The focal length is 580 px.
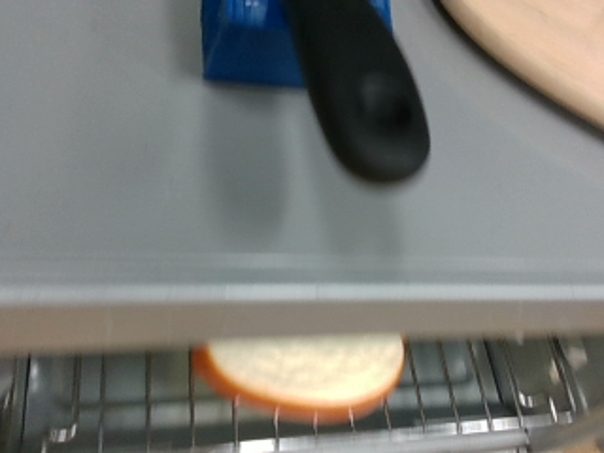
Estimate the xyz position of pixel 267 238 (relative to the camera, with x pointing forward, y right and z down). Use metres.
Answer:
(0.168, -0.013, 0.004)

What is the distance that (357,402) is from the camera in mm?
250

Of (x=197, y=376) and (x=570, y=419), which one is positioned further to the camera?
(x=570, y=419)

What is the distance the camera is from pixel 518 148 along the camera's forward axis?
218 mm

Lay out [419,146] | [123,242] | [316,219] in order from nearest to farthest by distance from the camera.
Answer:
[419,146] → [123,242] → [316,219]

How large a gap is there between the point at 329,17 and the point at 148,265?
0.256ft

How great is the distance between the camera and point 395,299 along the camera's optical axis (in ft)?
0.575

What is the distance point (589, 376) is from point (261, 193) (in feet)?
0.726

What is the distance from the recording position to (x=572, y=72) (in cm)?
22.3

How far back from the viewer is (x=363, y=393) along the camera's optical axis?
25.1 cm

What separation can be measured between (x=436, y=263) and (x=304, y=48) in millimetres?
84

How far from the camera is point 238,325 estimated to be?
0.168 metres

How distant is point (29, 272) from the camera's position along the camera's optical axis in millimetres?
145

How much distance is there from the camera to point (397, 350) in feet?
0.871

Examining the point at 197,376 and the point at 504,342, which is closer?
the point at 197,376

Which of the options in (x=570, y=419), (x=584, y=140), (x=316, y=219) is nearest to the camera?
(x=316, y=219)

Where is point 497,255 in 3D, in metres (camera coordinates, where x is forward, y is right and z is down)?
(0.190, 0.061, 0.010)

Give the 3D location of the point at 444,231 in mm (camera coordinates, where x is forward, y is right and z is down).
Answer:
(188, 43, 2)

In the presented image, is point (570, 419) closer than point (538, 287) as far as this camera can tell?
No

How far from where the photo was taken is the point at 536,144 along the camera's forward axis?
22.2cm

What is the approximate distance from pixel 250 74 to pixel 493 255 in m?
0.099

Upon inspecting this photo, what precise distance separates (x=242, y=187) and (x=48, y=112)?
0.195 feet
